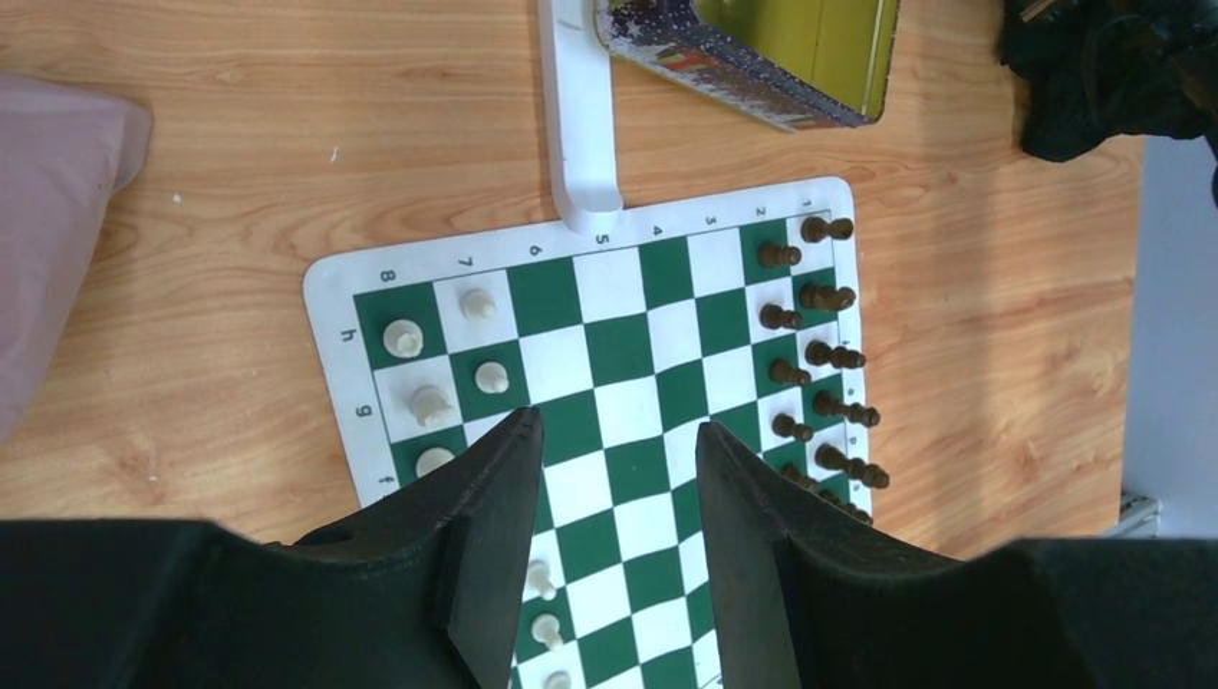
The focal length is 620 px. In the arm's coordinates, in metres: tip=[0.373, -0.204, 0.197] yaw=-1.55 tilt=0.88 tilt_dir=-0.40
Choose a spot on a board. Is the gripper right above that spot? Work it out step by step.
Board: at (632, 345)
Where the gripper would land: (459, 354)
Error right in the picture ~ 0.098 m
Error up in the picture ~ 0.003 m
Picture right, in the arm's axes = (cos(yaw), sin(yaw)) = (cos(-1.55), sin(-1.55)) = (0.021, -1.000)
Picture up, in the arm's axes = (-sin(yaw), cos(yaw)) = (1.000, 0.021)
Move = error right * picture right + error up * picture up = 0.098 * (0.021, -1.000) + 0.003 * (1.000, 0.021) = (0.005, -0.098) m
Goal = tip + move = (0.373, -0.204) + (0.005, -0.098) = (0.378, -0.302) m
Distance to move = sqrt(0.005**2 + (-0.098)**2) = 0.098 m
Lined up (within 0.02 m)? 0.098 >= 0.02, so no
